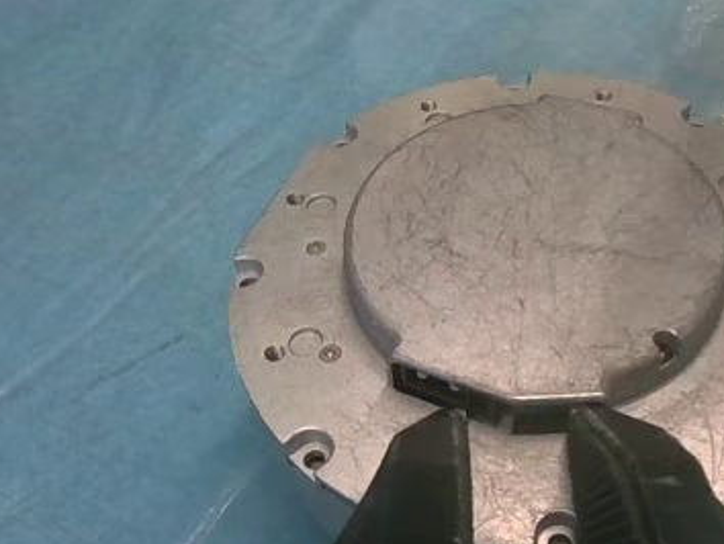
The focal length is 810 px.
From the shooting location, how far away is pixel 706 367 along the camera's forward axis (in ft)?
0.34

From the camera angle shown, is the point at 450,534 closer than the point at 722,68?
Yes

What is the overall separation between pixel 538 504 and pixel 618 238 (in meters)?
0.04

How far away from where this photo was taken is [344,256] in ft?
0.40

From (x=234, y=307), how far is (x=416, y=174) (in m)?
0.04

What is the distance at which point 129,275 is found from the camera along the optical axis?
18.4 centimetres

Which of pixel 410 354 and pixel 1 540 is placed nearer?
pixel 410 354

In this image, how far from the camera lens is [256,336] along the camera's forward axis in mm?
120

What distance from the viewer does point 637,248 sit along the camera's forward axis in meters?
0.11

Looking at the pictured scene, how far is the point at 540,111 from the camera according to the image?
0.13 m

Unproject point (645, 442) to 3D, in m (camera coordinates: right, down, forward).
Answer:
(0.031, 0.019, 0.085)

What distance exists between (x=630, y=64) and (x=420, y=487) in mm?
164

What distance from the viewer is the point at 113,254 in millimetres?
190

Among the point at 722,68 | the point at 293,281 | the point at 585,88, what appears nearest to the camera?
the point at 293,281

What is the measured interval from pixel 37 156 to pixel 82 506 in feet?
0.37

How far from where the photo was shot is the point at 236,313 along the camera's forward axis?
0.408 ft

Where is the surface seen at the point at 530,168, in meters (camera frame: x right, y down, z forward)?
(0.026, -0.016, 0.125)

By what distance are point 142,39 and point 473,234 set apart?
0.568 feet

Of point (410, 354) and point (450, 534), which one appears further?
point (410, 354)

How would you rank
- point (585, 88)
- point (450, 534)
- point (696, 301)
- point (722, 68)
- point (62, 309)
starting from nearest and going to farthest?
1. point (450, 534)
2. point (696, 301)
3. point (585, 88)
4. point (62, 309)
5. point (722, 68)

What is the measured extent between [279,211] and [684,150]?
0.220 ft

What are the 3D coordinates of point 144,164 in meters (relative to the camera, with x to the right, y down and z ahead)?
(-0.055, -0.027, 0.212)

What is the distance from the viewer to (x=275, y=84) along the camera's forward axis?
22.8 cm
